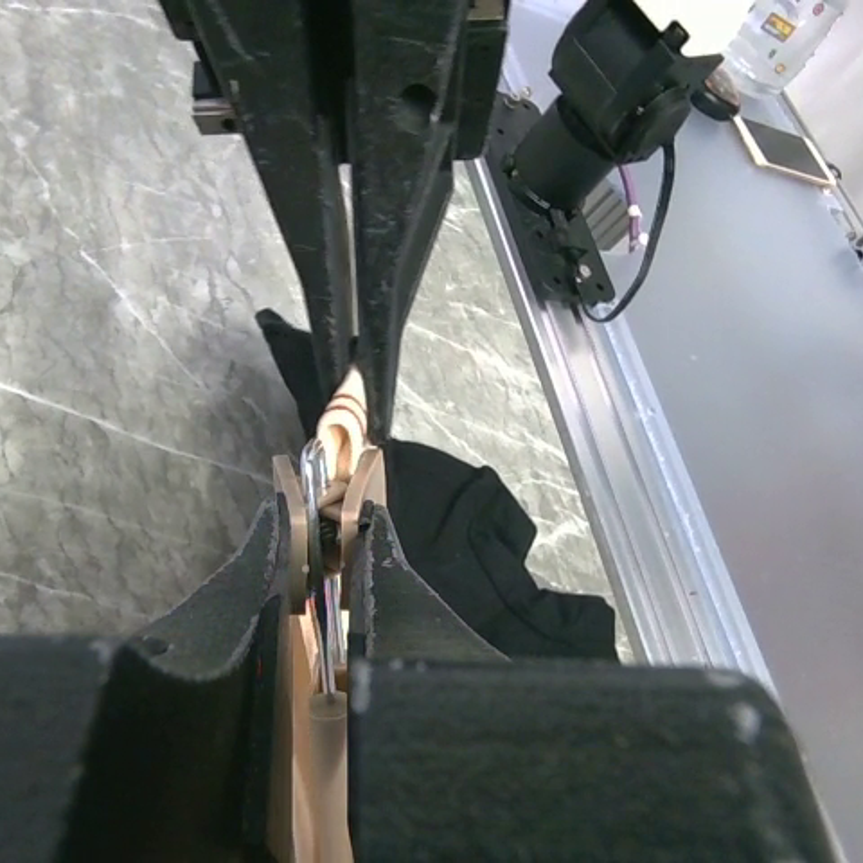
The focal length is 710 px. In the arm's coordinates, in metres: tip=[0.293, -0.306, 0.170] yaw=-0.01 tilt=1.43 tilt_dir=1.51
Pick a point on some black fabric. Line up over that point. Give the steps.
Black fabric: pixel (464, 531)
Where the gripper would land: (194, 670)
Gap right in the picture ≈ 0.123 m
Gap up in the picture ≈ 0.079 m
Picture right, in the arm's axes = (cos(yaw), sin(yaw)) = (cos(-0.01), sin(-0.01)) = (1.000, -0.010)
Picture up, in the arm's axes = (-sin(yaw), cos(yaw)) = (0.010, 1.000)
Move = gap right × picture right + gap up × picture up = 0.123 × (1.000, -0.010) + 0.079 × (0.010, 1.000) = (0.124, 0.078) m
Goal = tip + move = (0.293, -0.306) + (0.124, 0.078) = (0.417, -0.228) m
Distance to move = √(0.124² + 0.078²) = 0.146 m
Already lined up (within 0.02 m)? 0.146 ≥ 0.02, so no
